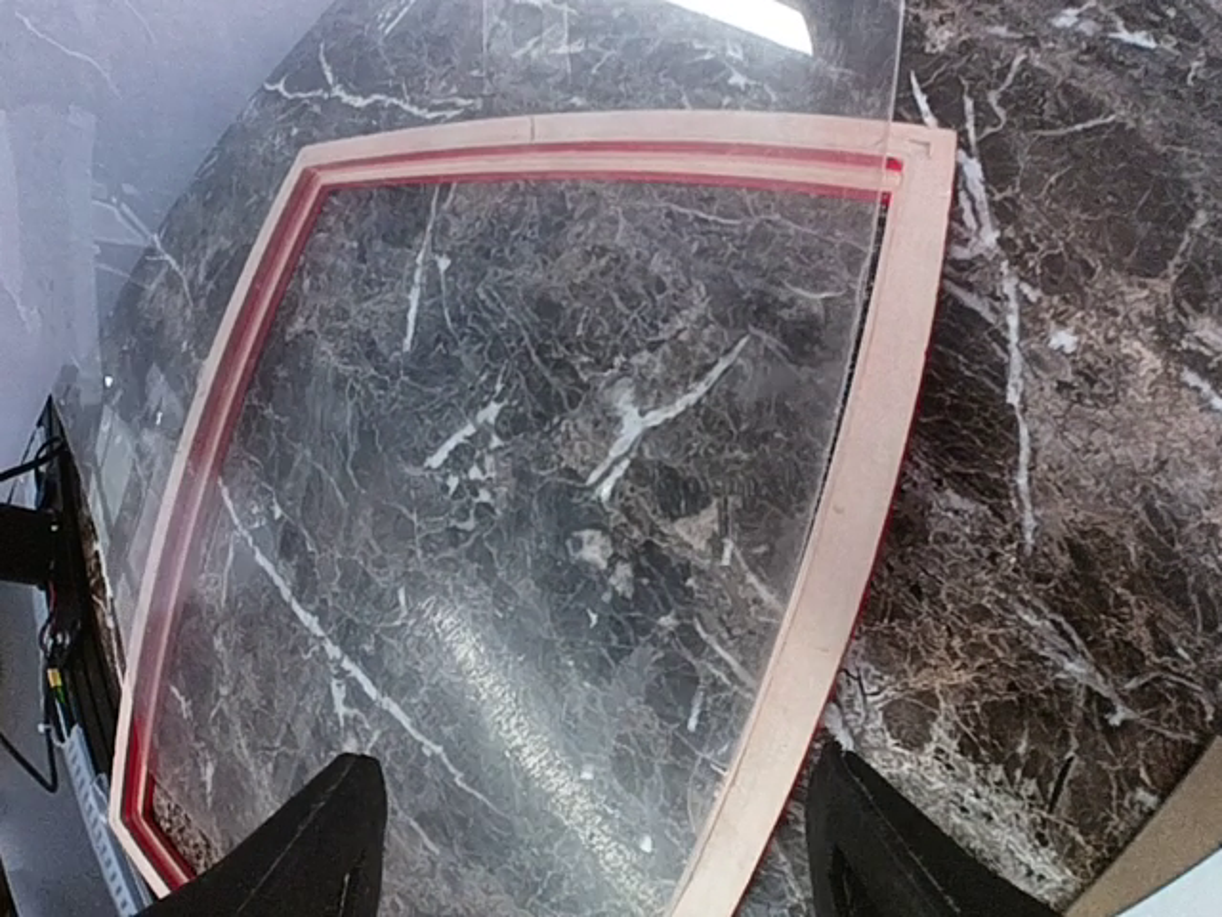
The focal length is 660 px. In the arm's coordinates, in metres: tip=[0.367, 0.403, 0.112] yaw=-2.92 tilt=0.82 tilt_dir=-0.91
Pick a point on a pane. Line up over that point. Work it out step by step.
Pane: pixel (527, 459)
Where the gripper would land: (734, 721)
Error right in the image ≈ -0.069 m
Error up in the image ≈ 0.087 m
Image right, in the arm's axes = (cos(yaw), sin(yaw)) = (cos(-2.92), sin(-2.92)) = (-0.976, -0.220)
Image up, in the arm's axes = (-sin(yaw), cos(yaw)) = (0.220, -0.976)
Move = error right × image right + error up × image up = -0.069 × (-0.976, -0.220) + 0.087 × (0.220, -0.976) = (0.086, -0.070) m
Goal = tip + move = (0.367, 0.403) + (0.086, -0.070) = (0.453, 0.333) m
Length of the move = √(0.086² + (-0.070)²) = 0.111 m
Lined up before moving (within 0.02 m)? 0.111 ≥ 0.02, so no
